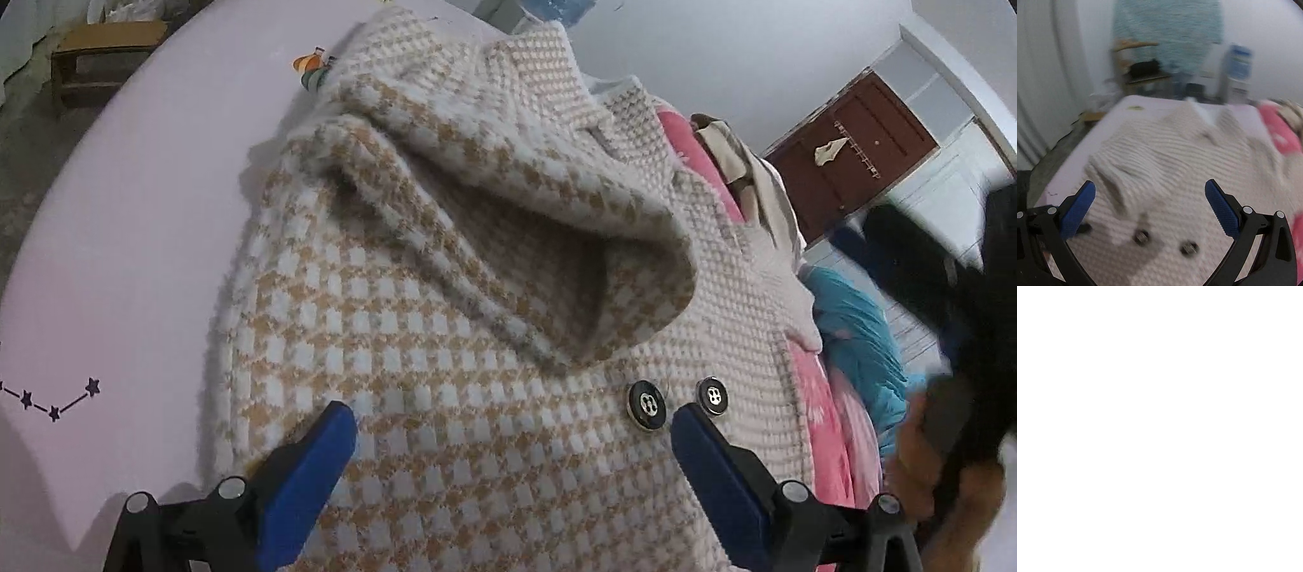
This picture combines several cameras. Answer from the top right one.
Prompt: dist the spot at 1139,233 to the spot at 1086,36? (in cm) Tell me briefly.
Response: Straight-line distance, the spot at 1139,233 to the spot at 1086,36: 149.1 cm.

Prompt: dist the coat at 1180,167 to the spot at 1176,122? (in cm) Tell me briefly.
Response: Straight-line distance, the coat at 1180,167 to the spot at 1176,122: 12.7 cm.

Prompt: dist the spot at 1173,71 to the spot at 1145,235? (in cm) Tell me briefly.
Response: Straight-line distance, the spot at 1173,71 to the spot at 1145,235: 154.1 cm.

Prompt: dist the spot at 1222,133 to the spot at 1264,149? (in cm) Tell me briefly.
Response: Straight-line distance, the spot at 1222,133 to the spot at 1264,149: 11.7 cm.

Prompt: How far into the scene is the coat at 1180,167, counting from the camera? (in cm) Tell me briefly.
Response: From the viewpoint of this photo, the coat at 1180,167 is 24.3 cm away.

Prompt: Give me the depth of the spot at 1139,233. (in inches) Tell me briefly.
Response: The depth of the spot at 1139,233 is 6.6 in.

